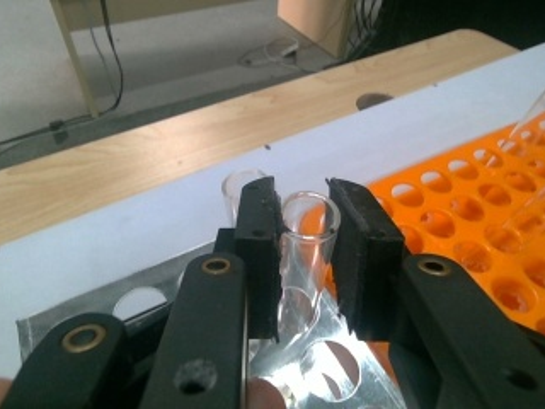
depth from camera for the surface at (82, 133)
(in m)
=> 1.363 m
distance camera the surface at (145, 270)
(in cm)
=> 22.0 cm
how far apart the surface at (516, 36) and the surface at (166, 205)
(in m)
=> 1.203 m
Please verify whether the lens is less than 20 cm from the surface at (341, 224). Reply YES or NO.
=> YES
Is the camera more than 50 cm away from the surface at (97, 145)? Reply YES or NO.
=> NO
